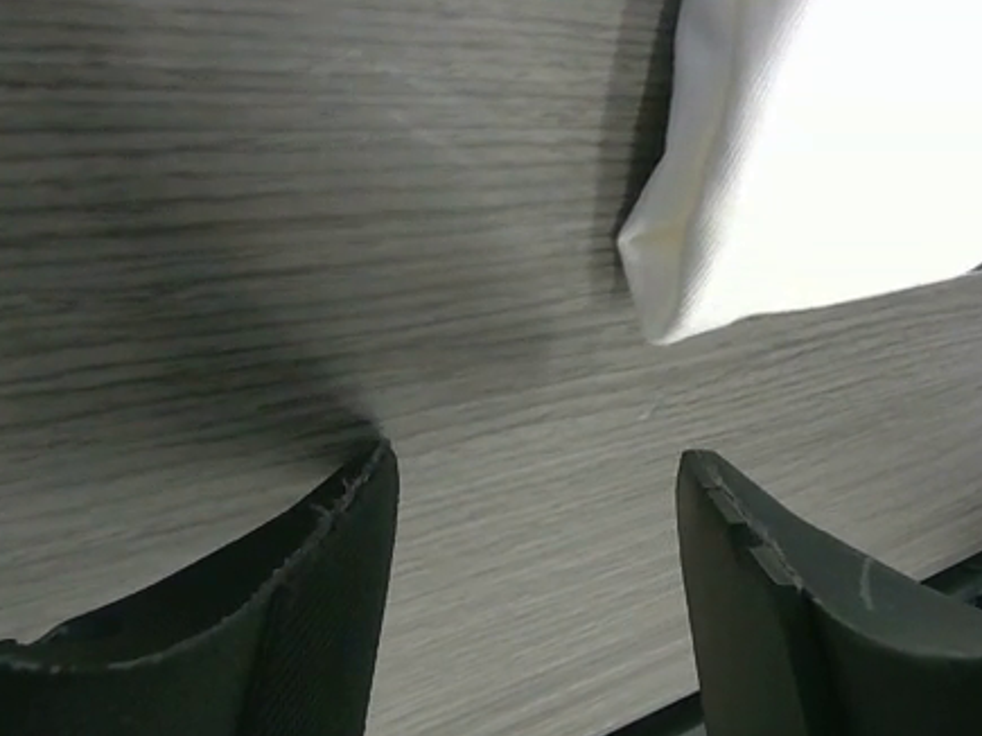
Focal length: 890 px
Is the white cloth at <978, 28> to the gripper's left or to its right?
Right.
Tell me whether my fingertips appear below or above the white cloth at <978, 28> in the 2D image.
Below.
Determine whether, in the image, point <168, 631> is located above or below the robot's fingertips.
Below.
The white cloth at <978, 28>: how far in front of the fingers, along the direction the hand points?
Around 0.053 m.
